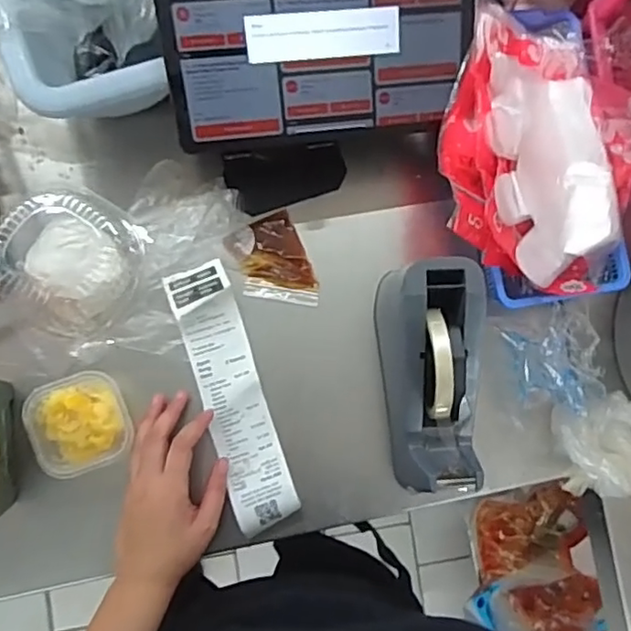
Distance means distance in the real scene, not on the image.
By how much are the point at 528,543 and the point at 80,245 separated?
102.6cm

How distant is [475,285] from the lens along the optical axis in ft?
1.596

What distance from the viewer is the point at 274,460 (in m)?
0.551

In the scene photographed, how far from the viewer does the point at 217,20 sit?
18.93 inches

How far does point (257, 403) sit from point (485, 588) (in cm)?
85.4

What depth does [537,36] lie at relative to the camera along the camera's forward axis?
1.885 ft

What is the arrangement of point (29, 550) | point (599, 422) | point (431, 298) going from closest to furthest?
1. point (431, 298)
2. point (599, 422)
3. point (29, 550)

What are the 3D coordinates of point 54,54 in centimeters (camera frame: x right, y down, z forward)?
(-21.7, -21.7, 53.2)

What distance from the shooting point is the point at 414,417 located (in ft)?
1.702

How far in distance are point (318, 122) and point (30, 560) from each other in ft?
3.111

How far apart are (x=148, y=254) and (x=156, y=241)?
0.014 metres

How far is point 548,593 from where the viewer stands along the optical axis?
116.3 centimetres

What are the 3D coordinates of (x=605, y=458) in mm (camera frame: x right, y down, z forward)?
(256, 126, 518)

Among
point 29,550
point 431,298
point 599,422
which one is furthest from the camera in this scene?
point 29,550

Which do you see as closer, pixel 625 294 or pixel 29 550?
pixel 625 294

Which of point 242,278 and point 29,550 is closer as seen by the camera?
point 242,278

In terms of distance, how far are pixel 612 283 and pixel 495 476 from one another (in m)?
0.209

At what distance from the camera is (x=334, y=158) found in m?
0.593

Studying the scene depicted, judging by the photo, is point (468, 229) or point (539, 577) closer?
point (468, 229)

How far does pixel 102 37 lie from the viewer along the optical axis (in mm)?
571

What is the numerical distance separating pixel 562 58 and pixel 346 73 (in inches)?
8.40

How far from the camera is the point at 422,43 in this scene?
20.09 inches

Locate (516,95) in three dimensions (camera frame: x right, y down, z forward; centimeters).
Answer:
(17.4, -18.9, 52.9)
